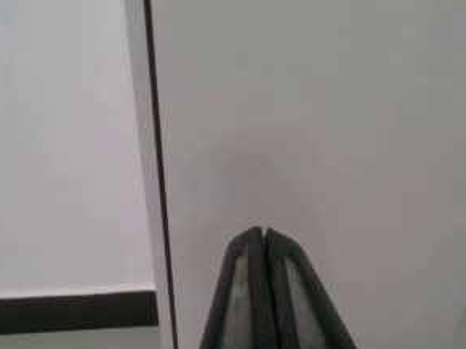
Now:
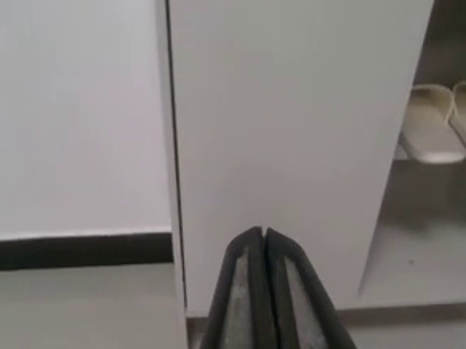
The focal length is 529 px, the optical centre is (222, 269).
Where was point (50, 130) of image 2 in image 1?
out of view
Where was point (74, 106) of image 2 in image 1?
[26, 136]
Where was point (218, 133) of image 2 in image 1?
[227, 207]
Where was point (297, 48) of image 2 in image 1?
[366, 70]
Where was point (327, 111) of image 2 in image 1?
[407, 169]
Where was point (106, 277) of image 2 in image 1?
[80, 347]
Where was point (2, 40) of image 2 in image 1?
out of view
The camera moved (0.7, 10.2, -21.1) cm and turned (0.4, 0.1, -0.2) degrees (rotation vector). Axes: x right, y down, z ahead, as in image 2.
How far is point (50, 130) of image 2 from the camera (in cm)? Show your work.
Match in image 1: out of view, so can't triangulate
Estimated depth ≈ 81.3 cm
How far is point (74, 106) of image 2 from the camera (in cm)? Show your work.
Match in image 1: (26, 136)
Lens distortion: small
With the camera's turn undone = (26, 136) rotated by (-0.4, -0.1, 0.2) degrees = (26, 139)
Shift in x = 26 - 74 = -48 px
Pixels from centre = 26 - 222 = -196 px
Depth = (focal length · move right - pixels from centre · move ahead) / shift = (529 · 0.7 - (-196) · (-21.1)) / (-48) = (370.3 - 4135.6) / (-48) = -3765.3 / (-48) = 78.4 cm
